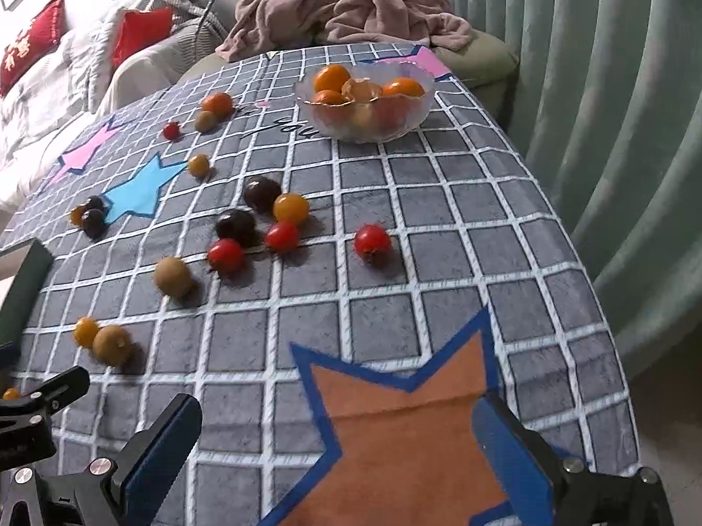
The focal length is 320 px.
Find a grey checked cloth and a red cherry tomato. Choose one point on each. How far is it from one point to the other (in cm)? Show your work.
Grey checked cloth: pixel (475, 232), depth ≈ 19.0 cm
Red cherry tomato: pixel (283, 236), depth ≈ 18.9 cm
Offset in the image plane ≈ 12.1 cm
Depth offset = 19.0 - 18.9 = 0.1 cm
Distance = sqrt(offset in the image plane^2 + depth offset^2) = sqrt(12.1^2 + 0.1^2) = 12.1 cm
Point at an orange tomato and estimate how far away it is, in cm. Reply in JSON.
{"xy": [402, 86], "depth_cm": 21.7}
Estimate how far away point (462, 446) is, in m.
0.13
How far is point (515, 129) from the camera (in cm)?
71.7
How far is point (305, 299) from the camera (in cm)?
18.0
